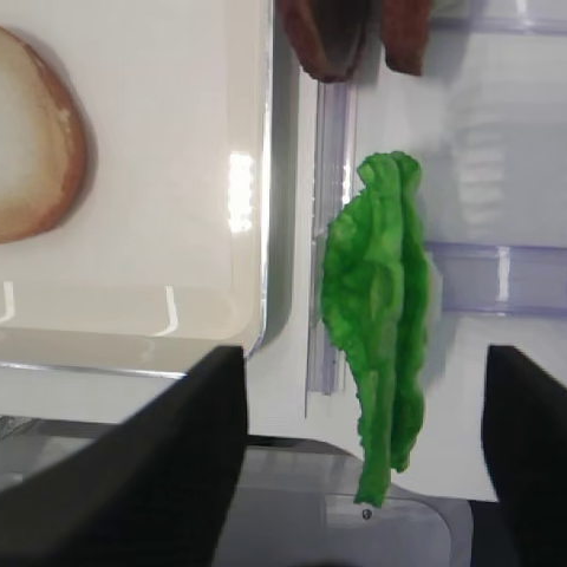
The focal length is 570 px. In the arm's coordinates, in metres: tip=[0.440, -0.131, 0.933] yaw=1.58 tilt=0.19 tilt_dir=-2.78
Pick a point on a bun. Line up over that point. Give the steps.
Bun: pixel (36, 156)
Spot straight below the gripper: (371, 336)
Error right in the picture ≈ -0.151 m
Error up in the picture ≈ 0.044 m
Picture right, in the arm's axes = (cos(yaw), sin(yaw)) = (cos(1.58), sin(1.58)) = (-0.009, 1.000)
Picture up, in the arm's axes = (-sin(yaw), cos(yaw)) = (-1.000, -0.009)
Move = error right · picture right + error up · picture up = -0.151 · (-0.009, 1.000) + 0.044 · (-1.000, -0.009) = (-0.043, -0.151) m
Target = tip + move = (0.440, -0.131) + (-0.043, -0.151) = (0.397, -0.282) m
Length of the move = √((-0.043)² + (-0.151)²) = 0.157 m
Lined up before moving (within 0.02 m)? 0.157 ≥ 0.02, so no
